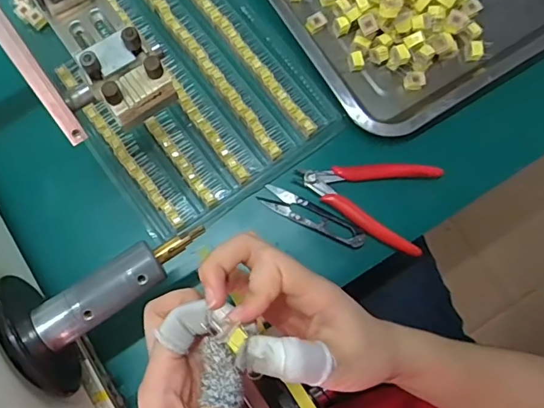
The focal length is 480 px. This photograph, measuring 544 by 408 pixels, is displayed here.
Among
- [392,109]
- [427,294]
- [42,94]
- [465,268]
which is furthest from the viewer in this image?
[465,268]

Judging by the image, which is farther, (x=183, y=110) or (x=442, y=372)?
(x=183, y=110)

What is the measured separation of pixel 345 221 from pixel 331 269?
4.5 cm

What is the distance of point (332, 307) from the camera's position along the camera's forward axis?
0.27 meters

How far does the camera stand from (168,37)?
1.499 ft

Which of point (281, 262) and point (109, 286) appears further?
point (109, 286)

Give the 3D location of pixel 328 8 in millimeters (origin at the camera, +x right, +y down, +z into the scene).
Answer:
(52, -190, 472)

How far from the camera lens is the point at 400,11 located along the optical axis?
1.424 ft

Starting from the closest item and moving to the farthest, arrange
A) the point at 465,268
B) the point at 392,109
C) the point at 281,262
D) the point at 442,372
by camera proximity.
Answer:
the point at 281,262 → the point at 442,372 → the point at 392,109 → the point at 465,268

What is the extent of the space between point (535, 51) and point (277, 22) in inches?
8.66

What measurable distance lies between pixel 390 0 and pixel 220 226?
0.25 m

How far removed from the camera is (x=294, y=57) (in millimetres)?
452

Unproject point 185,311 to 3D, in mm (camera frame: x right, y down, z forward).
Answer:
(-49, 59, 262)

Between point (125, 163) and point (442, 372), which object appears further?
point (125, 163)

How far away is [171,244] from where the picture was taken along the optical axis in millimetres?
315

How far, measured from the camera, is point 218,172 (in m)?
0.44

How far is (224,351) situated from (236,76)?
11.74 inches

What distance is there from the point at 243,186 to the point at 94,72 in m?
0.20

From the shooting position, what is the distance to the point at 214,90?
1.478 feet

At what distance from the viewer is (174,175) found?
0.43 m

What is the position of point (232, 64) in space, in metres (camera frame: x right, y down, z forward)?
(-0.040, -0.135, 0.461)

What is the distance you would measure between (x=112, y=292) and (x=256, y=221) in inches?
6.69

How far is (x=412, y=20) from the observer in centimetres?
43.7
